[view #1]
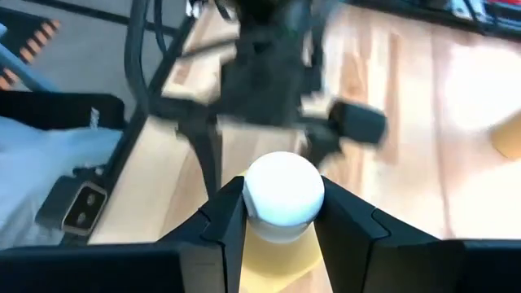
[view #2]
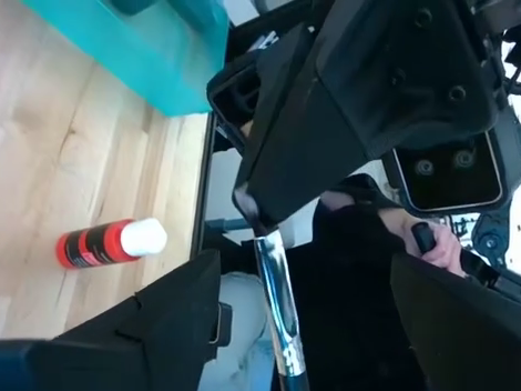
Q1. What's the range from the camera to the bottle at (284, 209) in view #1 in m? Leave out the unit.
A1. 0.086

